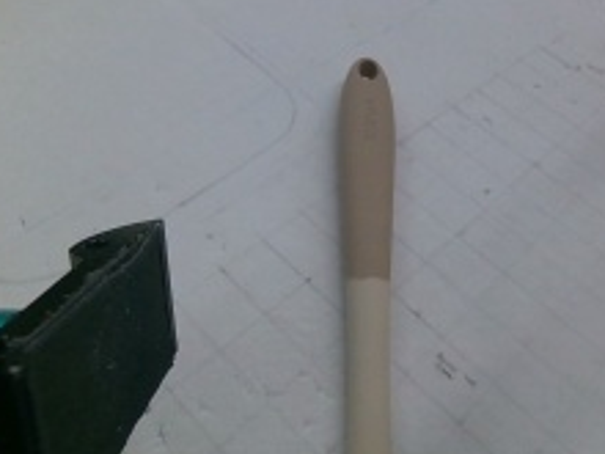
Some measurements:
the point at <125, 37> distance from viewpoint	29 cm
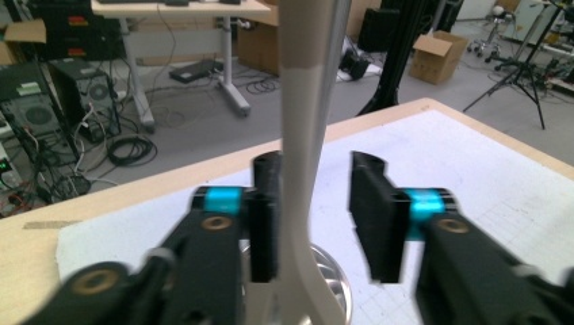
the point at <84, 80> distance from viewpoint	132 cm
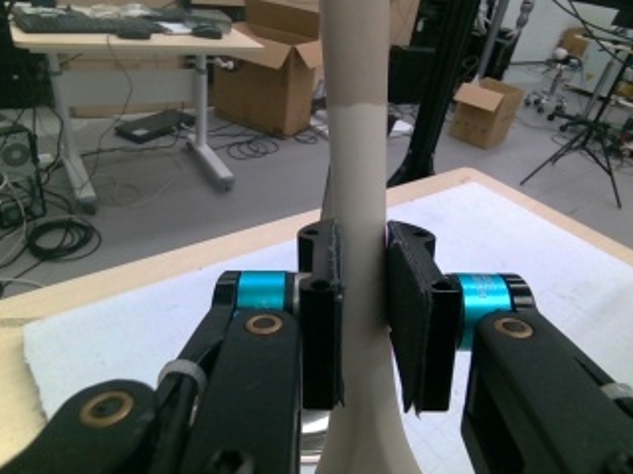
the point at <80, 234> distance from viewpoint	156 cm
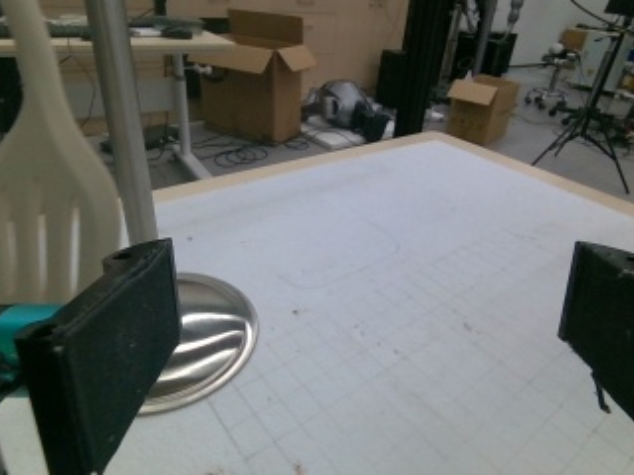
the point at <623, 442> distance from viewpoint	28 cm
